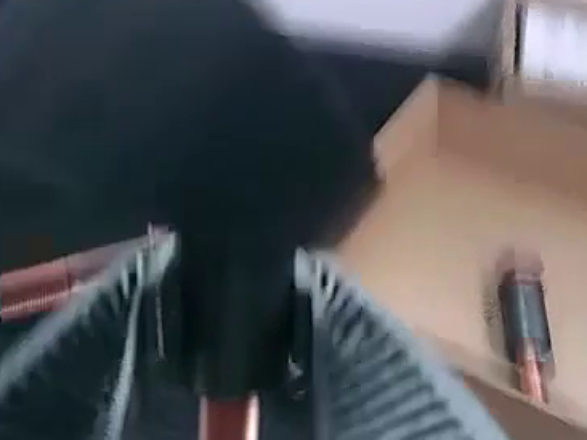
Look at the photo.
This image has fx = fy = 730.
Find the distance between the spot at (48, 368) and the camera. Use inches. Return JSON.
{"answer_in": 3.8}
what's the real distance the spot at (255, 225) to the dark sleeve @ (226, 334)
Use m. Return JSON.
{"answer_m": 0.020}
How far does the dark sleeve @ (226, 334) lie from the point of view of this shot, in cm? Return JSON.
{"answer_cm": 12.2}
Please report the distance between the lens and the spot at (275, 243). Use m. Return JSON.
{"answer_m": 0.117}
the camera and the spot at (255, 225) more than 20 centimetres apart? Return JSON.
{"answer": false}
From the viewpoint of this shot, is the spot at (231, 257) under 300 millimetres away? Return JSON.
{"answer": true}
